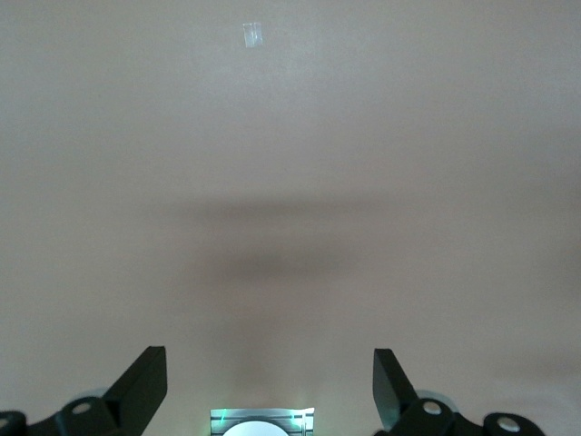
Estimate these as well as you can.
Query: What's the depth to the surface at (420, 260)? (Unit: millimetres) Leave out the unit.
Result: 581
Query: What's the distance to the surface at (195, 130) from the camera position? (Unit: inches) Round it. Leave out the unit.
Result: 20
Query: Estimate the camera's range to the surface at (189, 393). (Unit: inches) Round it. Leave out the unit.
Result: 25
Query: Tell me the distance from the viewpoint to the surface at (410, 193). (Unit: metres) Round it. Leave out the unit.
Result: 0.55
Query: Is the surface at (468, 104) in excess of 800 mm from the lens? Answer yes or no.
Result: no
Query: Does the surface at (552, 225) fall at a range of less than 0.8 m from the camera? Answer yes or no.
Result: yes
